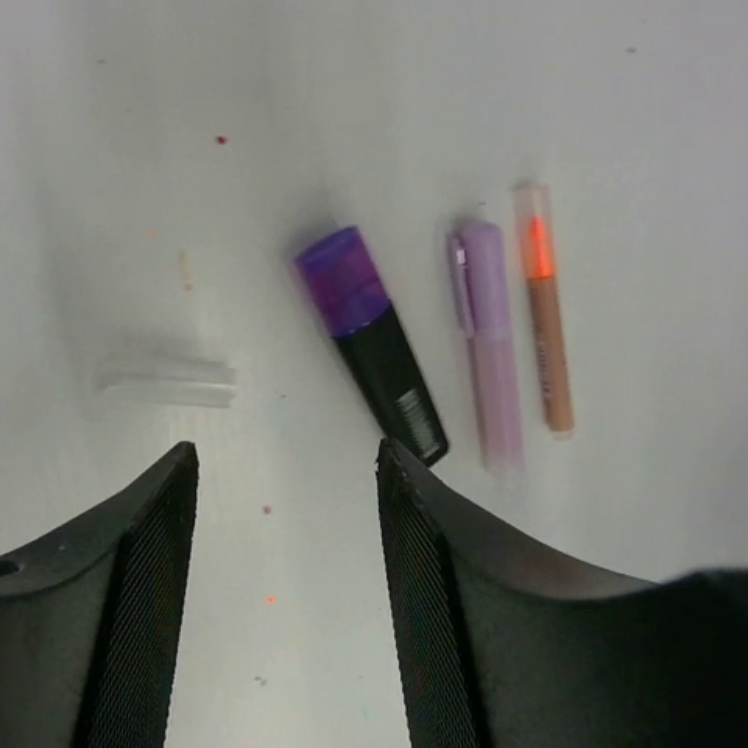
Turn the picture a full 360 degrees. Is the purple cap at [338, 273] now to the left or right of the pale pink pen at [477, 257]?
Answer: left
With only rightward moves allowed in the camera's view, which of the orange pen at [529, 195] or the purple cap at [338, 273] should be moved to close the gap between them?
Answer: the purple cap
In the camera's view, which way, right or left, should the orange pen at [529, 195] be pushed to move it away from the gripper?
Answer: right
